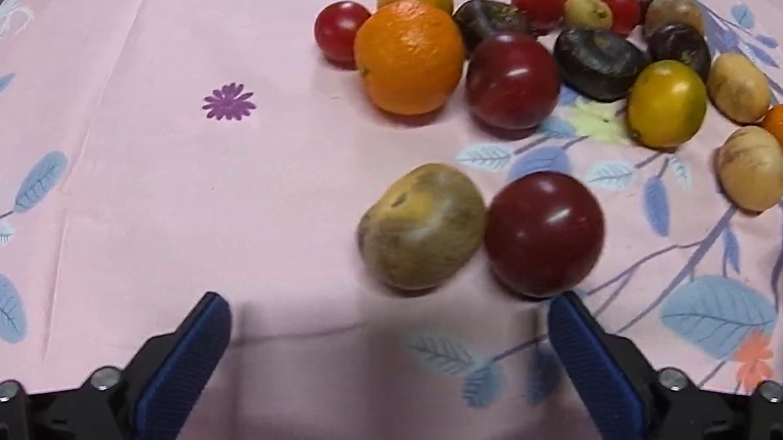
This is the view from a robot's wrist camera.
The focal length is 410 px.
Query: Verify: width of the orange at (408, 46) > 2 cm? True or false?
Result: True
